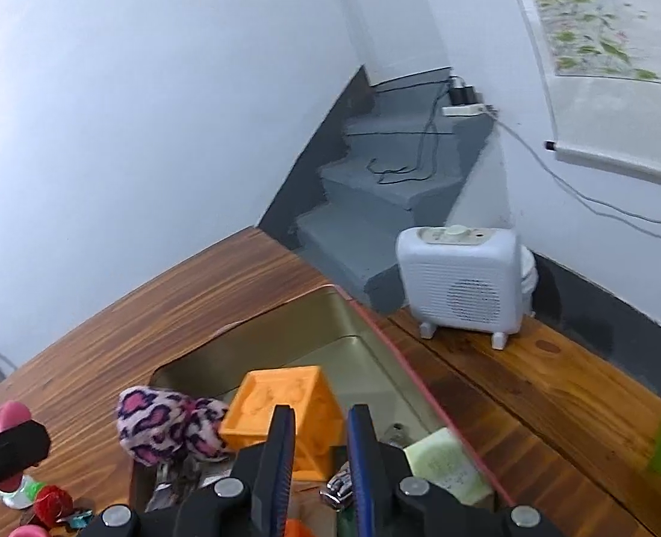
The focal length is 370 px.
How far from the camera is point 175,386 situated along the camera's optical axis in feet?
0.943

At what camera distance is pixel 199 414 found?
0.671ft

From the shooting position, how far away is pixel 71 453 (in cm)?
29.9

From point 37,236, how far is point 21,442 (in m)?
1.987

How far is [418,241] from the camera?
665 mm

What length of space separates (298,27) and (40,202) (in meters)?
1.597

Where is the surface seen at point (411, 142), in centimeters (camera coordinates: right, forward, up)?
(31.4, 136.6, 49.8)

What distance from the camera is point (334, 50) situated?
174.9 centimetres

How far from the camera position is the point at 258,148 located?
70.97 inches

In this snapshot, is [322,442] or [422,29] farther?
[422,29]

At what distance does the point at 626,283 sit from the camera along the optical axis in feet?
2.724

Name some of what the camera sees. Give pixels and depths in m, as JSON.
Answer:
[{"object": "tin", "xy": [350, 359], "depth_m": 0.299}, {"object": "white heater", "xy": [465, 279], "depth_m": 0.631}, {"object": "leopard-print scrunchie", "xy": [164, 417], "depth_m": 0.188}]

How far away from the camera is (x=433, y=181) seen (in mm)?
1230

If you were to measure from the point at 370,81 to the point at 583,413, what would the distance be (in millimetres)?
1894

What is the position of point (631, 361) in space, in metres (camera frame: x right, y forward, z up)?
(0.965, 0.860, -0.249)

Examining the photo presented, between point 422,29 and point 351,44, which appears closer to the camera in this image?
point 422,29

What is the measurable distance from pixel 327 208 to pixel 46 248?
1536 mm
